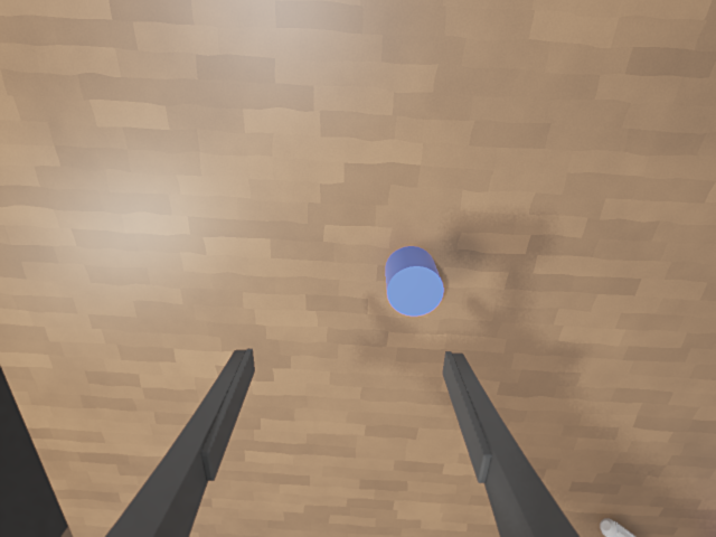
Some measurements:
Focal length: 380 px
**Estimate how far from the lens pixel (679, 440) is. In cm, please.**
30.2 centimeters

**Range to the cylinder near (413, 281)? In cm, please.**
21.6 centimeters

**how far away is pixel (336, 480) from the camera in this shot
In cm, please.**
33.4 centimeters

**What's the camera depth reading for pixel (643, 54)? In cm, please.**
19.5 centimeters

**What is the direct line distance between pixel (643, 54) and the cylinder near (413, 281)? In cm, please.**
16.7 centimeters

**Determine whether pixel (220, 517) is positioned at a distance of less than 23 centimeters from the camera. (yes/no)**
no

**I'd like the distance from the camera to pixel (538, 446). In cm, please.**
31.0 centimeters

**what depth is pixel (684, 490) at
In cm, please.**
32.6 centimeters

